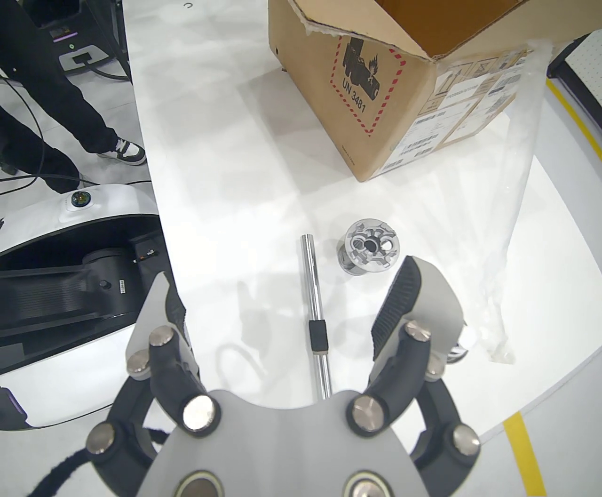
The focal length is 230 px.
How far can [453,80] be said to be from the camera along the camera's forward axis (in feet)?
0.582

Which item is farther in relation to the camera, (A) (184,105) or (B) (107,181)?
(B) (107,181)

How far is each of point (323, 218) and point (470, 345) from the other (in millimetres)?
197

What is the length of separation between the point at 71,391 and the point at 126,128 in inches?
43.16

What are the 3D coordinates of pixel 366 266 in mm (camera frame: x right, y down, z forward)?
(74, 14, 224)

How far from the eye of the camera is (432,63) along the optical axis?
15.2cm

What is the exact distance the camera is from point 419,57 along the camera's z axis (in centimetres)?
14.8

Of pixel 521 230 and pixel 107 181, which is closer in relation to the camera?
pixel 521 230

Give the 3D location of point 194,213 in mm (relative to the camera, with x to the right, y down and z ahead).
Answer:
(-126, -50, 291)

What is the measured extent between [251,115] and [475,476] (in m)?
1.290

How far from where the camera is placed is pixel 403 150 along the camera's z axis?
0.882ft

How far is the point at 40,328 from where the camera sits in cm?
50.4

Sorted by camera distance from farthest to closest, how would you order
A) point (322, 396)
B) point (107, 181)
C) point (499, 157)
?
1. point (107, 181)
2. point (499, 157)
3. point (322, 396)

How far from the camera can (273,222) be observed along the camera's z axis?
0.955 feet

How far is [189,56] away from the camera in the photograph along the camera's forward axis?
1.187 feet

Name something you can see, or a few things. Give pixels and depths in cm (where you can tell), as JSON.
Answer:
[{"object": "box", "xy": [376, 93], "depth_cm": 20.8}, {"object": "clear plastic bag", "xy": [513, 187]}, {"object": "black band", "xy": [319, 334]}, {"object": "rod", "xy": [312, 282], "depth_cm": 26.9}, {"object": "spool", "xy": [369, 247], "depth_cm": 22.9}]

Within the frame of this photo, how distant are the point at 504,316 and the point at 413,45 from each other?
1.043 feet

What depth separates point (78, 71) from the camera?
3.501ft
